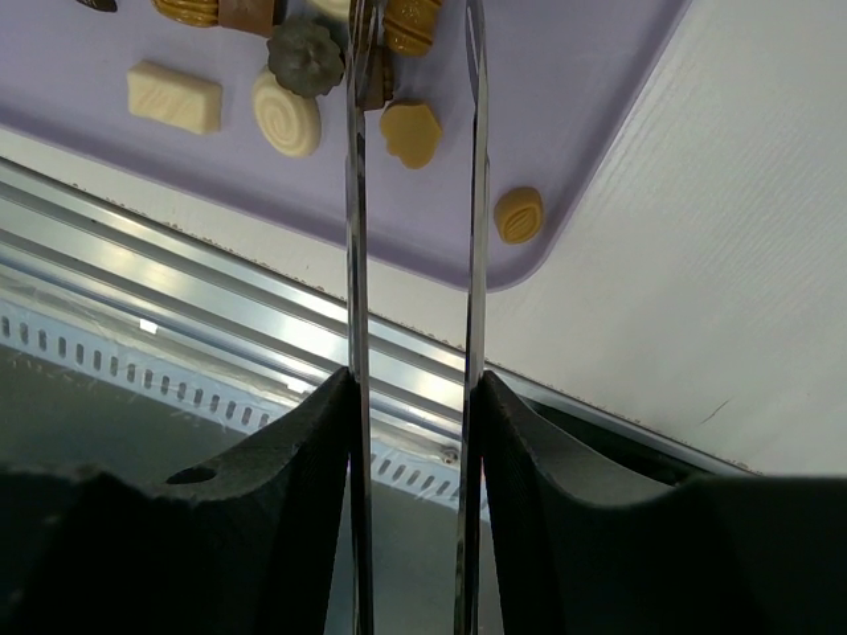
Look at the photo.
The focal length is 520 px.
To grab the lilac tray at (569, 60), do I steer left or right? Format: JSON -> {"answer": "right"}
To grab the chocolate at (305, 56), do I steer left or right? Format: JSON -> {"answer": "left"}
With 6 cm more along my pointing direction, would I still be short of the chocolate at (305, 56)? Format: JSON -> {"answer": true}
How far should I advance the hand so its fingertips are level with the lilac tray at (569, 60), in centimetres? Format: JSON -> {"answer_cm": 13}
